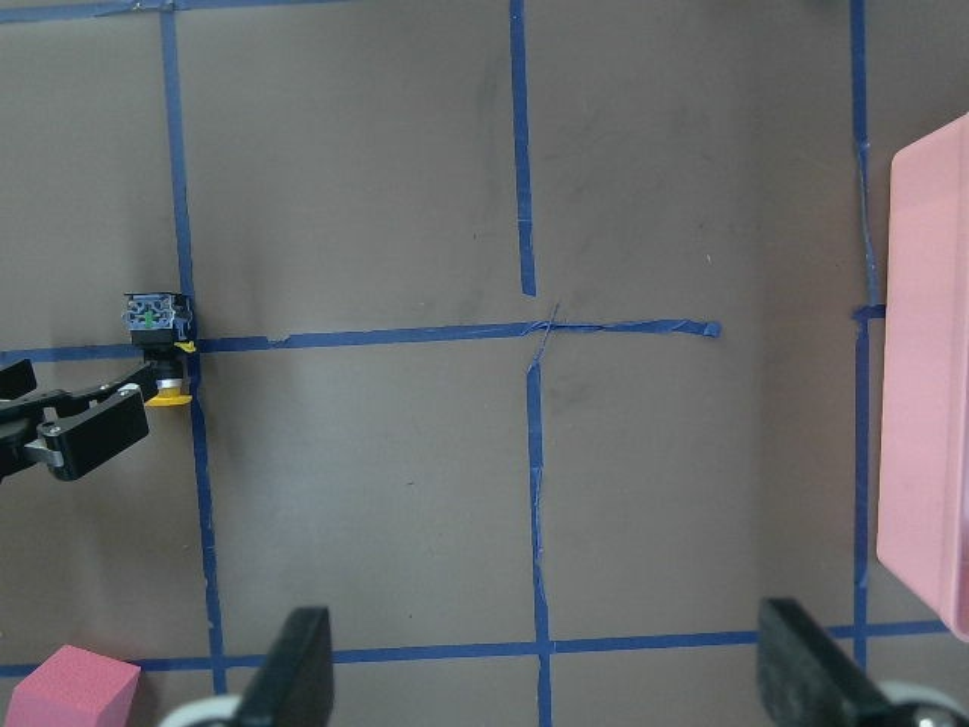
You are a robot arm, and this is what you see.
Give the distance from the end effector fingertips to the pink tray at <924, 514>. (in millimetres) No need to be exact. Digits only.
395

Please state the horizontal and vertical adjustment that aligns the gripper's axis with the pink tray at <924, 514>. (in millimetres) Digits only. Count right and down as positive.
[265, 67]

